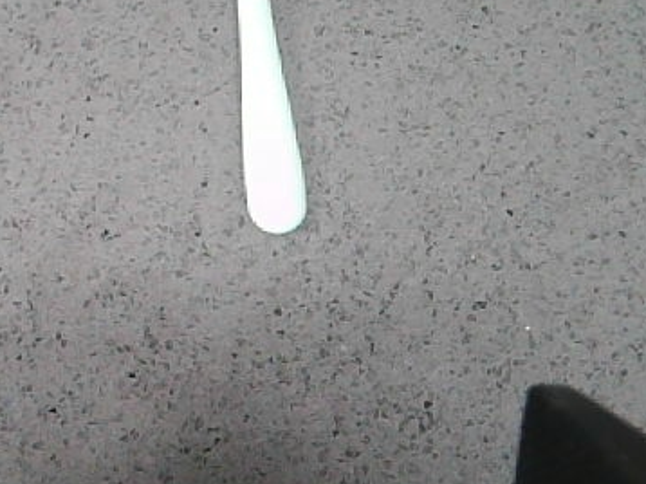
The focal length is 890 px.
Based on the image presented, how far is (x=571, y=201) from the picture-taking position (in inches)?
13.52

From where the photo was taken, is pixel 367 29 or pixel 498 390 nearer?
pixel 498 390

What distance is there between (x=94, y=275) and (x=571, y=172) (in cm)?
18.0

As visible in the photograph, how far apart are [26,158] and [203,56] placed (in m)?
0.077

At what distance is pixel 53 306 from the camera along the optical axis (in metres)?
0.302

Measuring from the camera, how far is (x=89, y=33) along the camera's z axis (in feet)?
1.101

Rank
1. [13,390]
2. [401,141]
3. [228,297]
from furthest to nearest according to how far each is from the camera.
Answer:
[401,141] > [228,297] > [13,390]

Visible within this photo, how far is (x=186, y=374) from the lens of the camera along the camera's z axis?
302 mm

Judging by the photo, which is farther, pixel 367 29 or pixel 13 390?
pixel 367 29

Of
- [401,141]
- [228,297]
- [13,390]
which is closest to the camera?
[13,390]

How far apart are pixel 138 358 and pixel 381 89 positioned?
0.138 meters

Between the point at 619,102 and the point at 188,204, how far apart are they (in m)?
0.171

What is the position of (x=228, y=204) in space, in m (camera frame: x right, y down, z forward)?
(-0.034, -0.013, 0.323)

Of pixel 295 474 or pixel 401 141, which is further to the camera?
pixel 401 141

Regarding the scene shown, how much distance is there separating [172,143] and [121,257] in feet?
0.155

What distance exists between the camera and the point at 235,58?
0.341 metres

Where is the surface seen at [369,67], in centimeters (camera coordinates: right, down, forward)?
(1.8, -6.7, 34.9)

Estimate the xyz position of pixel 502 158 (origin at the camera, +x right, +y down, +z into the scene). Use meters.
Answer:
(0.067, -0.032, 0.345)

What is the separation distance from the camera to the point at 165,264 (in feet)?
1.026

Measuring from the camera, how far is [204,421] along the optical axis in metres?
0.299

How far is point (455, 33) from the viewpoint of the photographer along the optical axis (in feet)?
1.177

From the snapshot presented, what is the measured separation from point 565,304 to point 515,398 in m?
0.040

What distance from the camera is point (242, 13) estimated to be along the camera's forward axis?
0.336m
